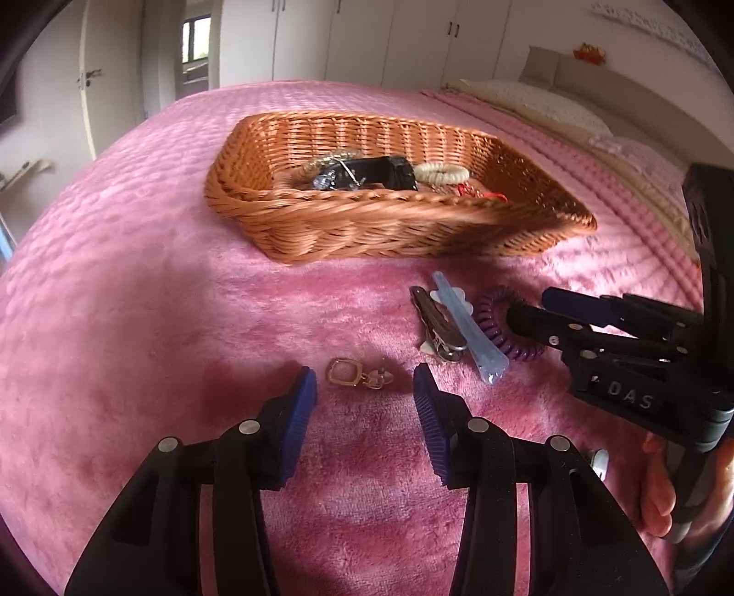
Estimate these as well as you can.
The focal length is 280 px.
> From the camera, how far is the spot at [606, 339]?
around 9.3 centimetres
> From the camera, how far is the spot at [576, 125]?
around 64.8 centimetres
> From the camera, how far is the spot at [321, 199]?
around 11.5 centimetres
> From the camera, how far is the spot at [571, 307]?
around 15.6 centimetres
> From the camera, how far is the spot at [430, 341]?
around 14.4 centimetres
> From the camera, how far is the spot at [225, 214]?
around 10.8 centimetres
